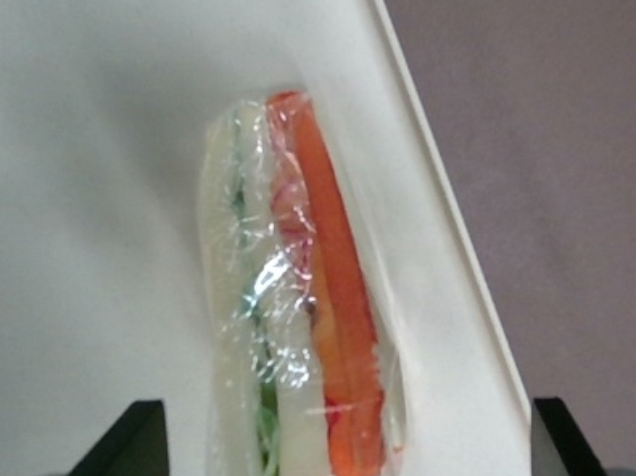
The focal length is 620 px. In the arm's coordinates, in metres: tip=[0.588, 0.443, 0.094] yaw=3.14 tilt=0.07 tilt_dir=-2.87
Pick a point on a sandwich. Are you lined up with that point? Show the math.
Sandwich: at (292, 317)
Going straight down, the gripper lands at: (354, 351)
Error right in the picture ≈ -0.019 m
Error up in the picture ≈ 0.012 m
Picture right, in the arm's axes = (cos(yaw), sin(yaw)) = (cos(3.14), sin(3.14)) = (-1.000, 0.002)
Picture up, in the arm's axes = (-sin(yaw), cos(yaw)) = (-0.002, -1.000)
Move = error right × picture right + error up × picture up = -0.019 × (-1.000, 0.002) + 0.012 × (-0.002, -1.000) = (0.019, -0.012) m
New position = tip + move = (0.588, 0.443) + (0.019, -0.012) = (0.607, 0.431) m
Length of the move = √(0.019² + (-0.012)²) = 0.022 m
Lined up (within 0.02 m)? 0.022 ≥ 0.02, so no
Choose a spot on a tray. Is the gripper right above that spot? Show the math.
Tray: at (65, 94)
Going straight down, the gripper lands at: (354, 351)
Error right in the picture ≈ -0.108 m
Error up in the picture ≈ 0.085 m
Picture right, in the arm's axes = (cos(yaw), sin(yaw)) = (cos(3.14), sin(3.14)) = (-1.000, 0.002)
Picture up, in the arm's axes = (-sin(yaw), cos(yaw)) = (-0.002, -1.000)
Move = error right × picture right + error up × picture up = -0.108 × (-1.000, 0.002) + 0.085 × (-0.002, -1.000) = (0.108, -0.085) m
New position = tip + move = (0.588, 0.443) + (0.108, -0.085) = (0.696, 0.358) m
Length of the move = √(0.108² + (-0.085)²) = 0.137 m
Lined up (within 0.02 m)? 0.137 ≥ 0.02, so no
